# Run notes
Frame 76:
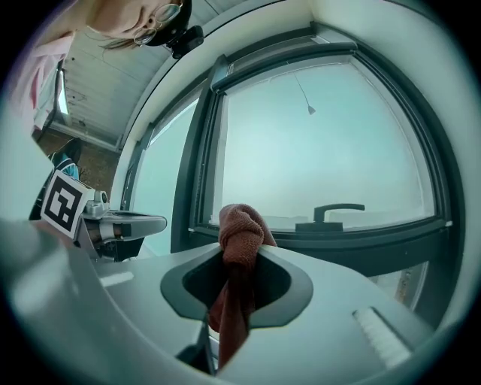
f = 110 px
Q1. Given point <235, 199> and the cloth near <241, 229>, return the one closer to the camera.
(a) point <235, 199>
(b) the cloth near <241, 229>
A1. b

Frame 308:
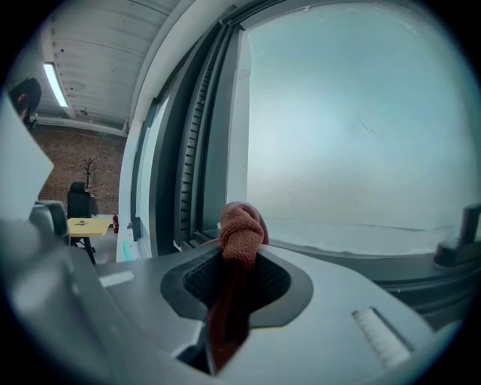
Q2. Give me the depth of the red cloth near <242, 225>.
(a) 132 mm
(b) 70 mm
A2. b

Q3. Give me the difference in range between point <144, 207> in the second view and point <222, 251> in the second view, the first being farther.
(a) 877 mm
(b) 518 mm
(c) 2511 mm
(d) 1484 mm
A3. a

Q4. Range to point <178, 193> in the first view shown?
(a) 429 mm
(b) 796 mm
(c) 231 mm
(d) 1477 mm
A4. a

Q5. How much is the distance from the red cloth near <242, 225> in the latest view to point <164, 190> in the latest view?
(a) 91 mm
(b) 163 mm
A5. b

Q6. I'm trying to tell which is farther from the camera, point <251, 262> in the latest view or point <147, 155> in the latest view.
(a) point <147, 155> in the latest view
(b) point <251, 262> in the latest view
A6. a

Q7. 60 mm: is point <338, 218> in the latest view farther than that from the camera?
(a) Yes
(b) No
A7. a

